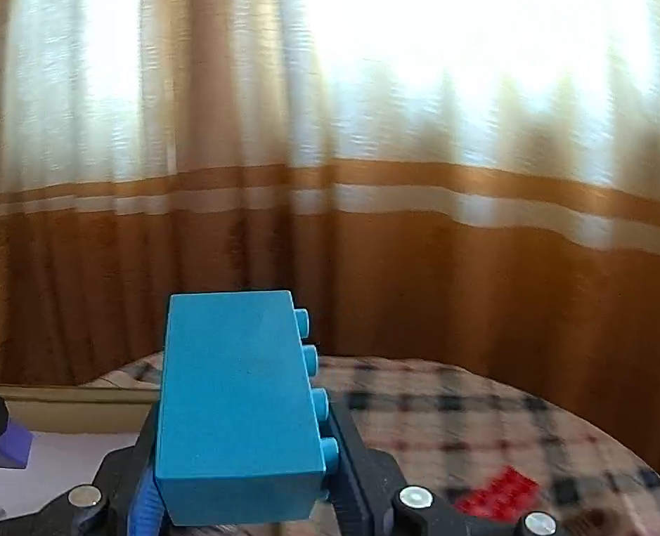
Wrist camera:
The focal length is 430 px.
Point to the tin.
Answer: No tin in view, so I can't say.
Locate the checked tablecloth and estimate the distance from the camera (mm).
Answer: (488, 423), 321 millimetres
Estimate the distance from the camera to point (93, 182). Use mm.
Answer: Judging by eye, point (93, 182) is 807 millimetres from the camera.
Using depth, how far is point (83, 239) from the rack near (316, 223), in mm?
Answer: No rack in view, so I can't say.
